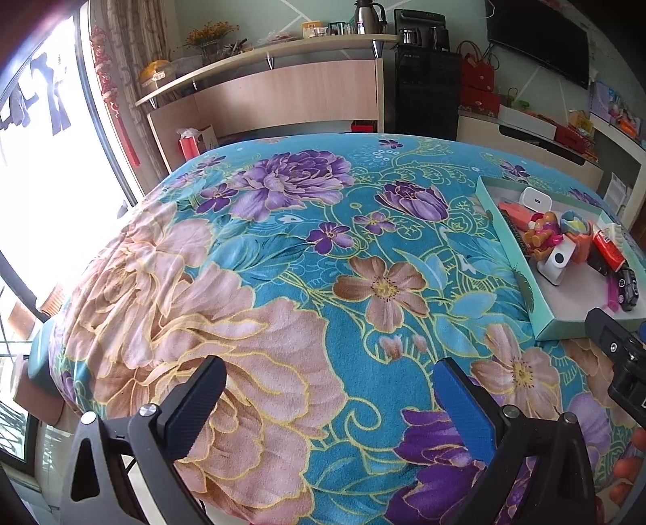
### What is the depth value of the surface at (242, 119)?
1309 mm

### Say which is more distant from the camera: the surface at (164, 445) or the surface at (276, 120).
the surface at (276, 120)

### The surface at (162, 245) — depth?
267 mm

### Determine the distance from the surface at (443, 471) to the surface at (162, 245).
364 mm

